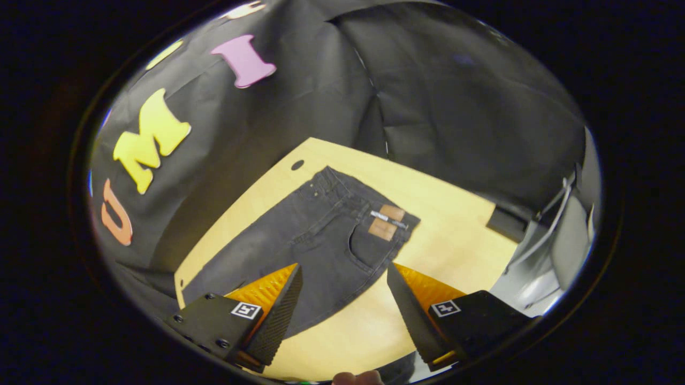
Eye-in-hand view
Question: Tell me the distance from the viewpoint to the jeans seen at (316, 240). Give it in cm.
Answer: About 30.8cm

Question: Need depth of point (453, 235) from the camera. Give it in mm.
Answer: About 224mm

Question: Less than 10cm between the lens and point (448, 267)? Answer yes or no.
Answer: No

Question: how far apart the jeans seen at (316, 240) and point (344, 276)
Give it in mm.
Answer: About 98mm

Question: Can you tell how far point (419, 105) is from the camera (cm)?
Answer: About 62.1cm

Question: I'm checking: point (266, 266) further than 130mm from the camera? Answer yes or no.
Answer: Yes

